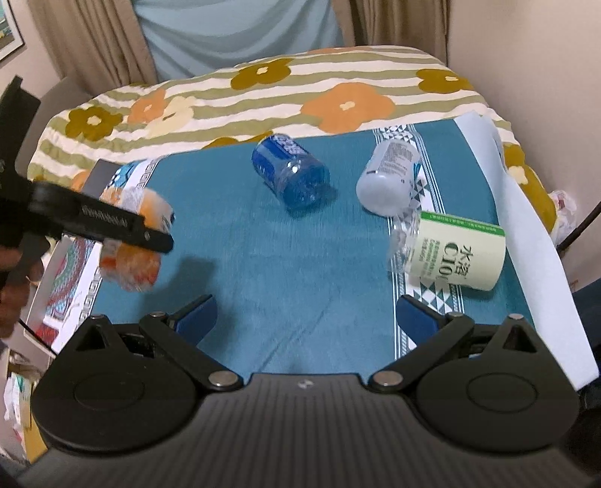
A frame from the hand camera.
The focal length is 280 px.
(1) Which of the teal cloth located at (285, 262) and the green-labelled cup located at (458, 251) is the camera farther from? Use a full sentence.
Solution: Depth comparison of the teal cloth located at (285, 262) and the green-labelled cup located at (458, 251): the farther is the teal cloth.
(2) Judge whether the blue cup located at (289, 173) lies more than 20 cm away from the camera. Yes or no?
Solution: Yes.
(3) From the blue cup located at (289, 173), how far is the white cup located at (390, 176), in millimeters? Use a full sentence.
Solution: The Euclidean distance from the blue cup located at (289, 173) to the white cup located at (390, 176) measures 103 mm.
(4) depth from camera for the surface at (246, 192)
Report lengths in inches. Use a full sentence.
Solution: The z-distance from the camera to the surface at (246, 192) is 14.1 in.
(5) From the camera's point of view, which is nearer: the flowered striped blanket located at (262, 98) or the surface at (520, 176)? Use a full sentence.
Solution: Of the flowered striped blanket located at (262, 98) and the surface at (520, 176), the camera is closer to the surface at (520, 176).
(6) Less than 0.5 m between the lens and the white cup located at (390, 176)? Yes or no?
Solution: Yes.
